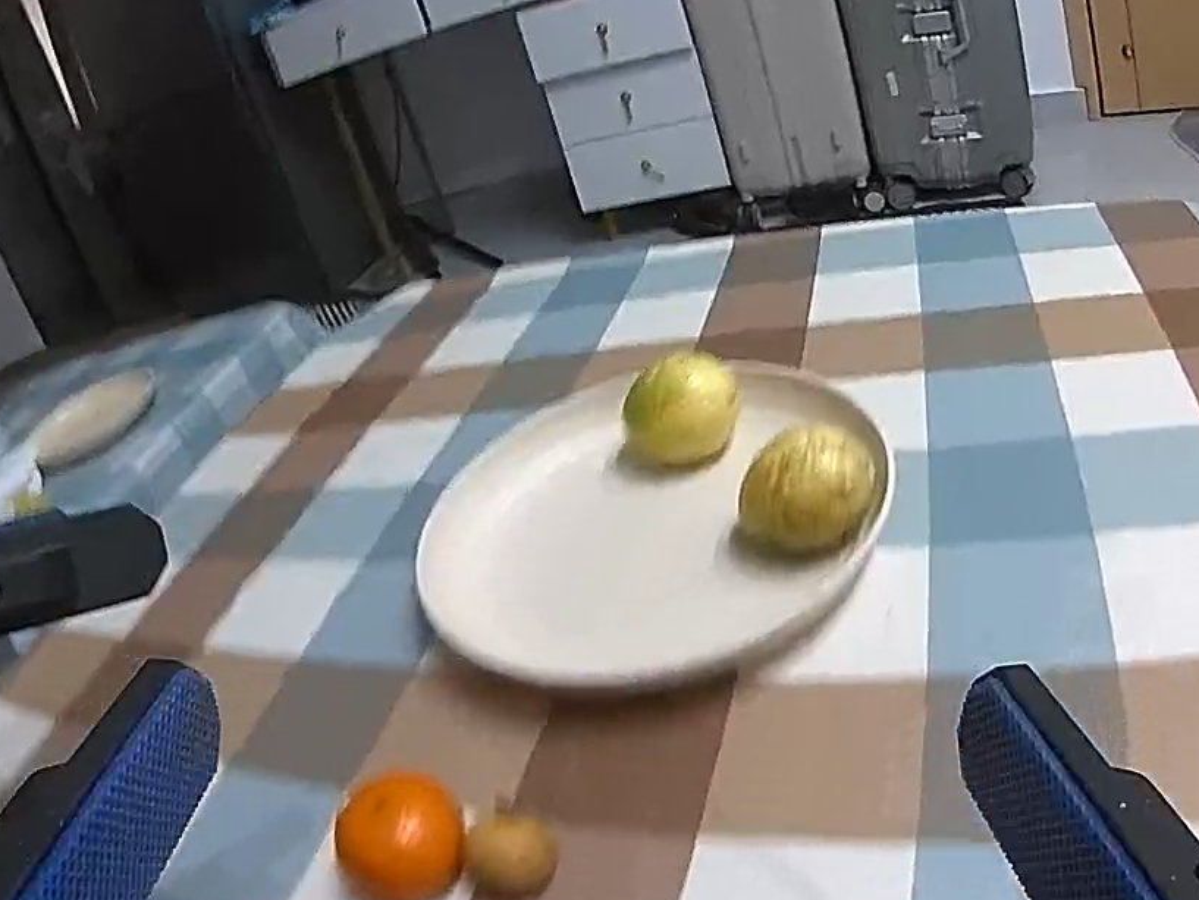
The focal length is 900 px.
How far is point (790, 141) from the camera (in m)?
1.820
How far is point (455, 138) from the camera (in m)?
2.486
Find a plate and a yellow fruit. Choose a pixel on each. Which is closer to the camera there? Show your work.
Plate: pixel (567, 565), depth ≈ 37.9 cm
Yellow fruit: pixel (804, 499), depth ≈ 32.3 cm
Compare the depths: 32.3 < 37.9
Closer to the camera: yellow fruit
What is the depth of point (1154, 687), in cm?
23.9
